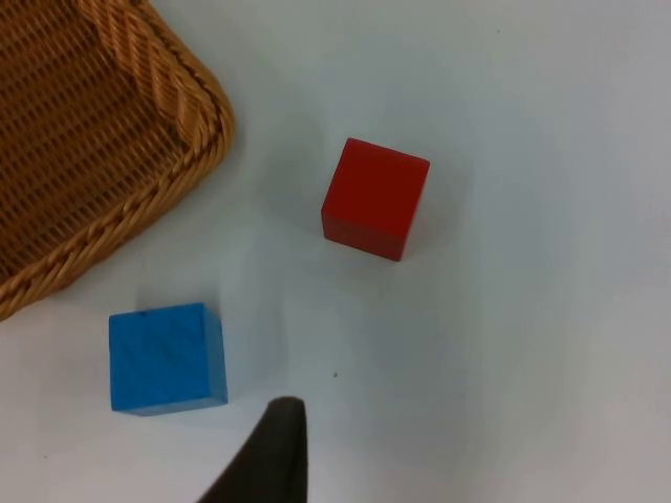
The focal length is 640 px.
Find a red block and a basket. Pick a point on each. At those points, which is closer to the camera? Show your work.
Red block: at (373, 194), depth ≈ 35.4 cm
Basket: at (117, 121), depth ≈ 40.9 cm
Depths: 35.4 < 40.9
Closer: red block
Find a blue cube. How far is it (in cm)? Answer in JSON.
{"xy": [166, 351], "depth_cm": 32.9}
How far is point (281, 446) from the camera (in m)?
0.09
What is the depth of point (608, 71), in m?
0.43
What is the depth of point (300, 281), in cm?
39.2
